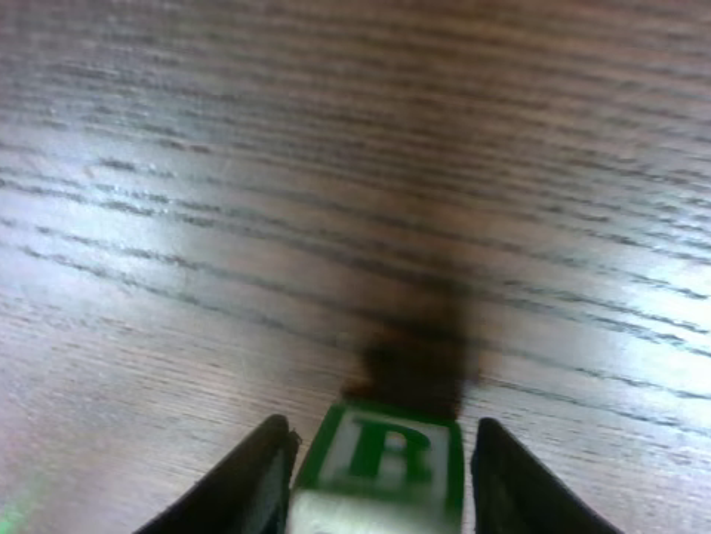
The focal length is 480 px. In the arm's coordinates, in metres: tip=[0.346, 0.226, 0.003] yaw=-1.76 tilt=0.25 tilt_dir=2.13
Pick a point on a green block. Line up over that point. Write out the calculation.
Green block: pixel (378, 484)
Where the gripper would land: (378, 442)
Offset right in the image ≈ 0.002 m
Offset up in the image ≈ 0.001 m
Image right, in the arm's axes = (cos(yaw), sin(yaw)) = (cos(-1.76), sin(-1.76)) = (-0.188, -0.982)
Image up, in the arm's axes = (-sin(yaw), cos(yaw)) = (0.982, -0.188)
Move = offset right × image right + offset up × image up = 0.002 × (-0.188, -0.982) + 0.001 × (0.982, -0.188) = (0.001, -0.002) m
New position = tip + move = (0.346, 0.226) + (0.001, -0.002) = (0.347, 0.224) m
Length of the move = √(0.001² + (-0.002)²) = 0.002 m
Lined up to begin with (within 0.02 m)? 0.002 < 0.02, so yes
